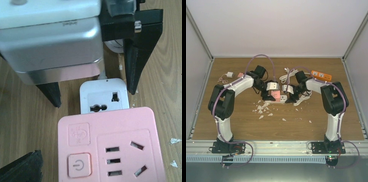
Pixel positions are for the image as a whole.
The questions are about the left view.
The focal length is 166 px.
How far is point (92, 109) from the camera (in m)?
0.167
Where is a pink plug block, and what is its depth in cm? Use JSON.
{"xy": [111, 155], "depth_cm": 9.2}
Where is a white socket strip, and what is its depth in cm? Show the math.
Location: (104, 95)
Edge pixels: (80, 98), (127, 92)
Span in pixels = sqrt((127 - 80)**2 + (98 - 92)**2) = 47 px
True span ~ 4.8 cm
Distance = focal length * true span / span in pixels = 166 * 4.8 / 47 = 17.0 cm
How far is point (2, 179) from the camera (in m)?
0.064
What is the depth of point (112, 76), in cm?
21.0
